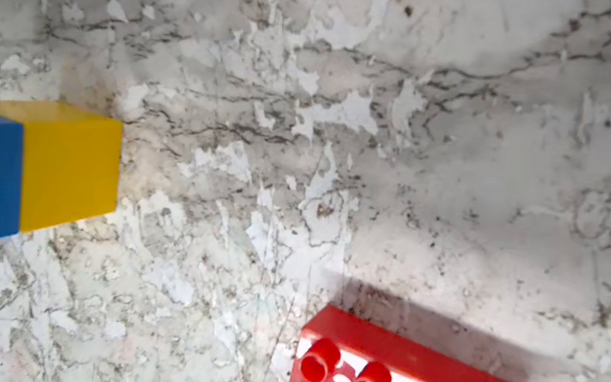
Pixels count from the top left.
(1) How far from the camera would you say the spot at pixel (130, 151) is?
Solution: Its depth is about 19.2 centimetres.
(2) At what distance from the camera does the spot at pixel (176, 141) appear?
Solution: Depth: 18.3 centimetres.
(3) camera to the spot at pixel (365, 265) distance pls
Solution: 16.0 centimetres.
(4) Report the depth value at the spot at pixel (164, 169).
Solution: 18.7 centimetres.
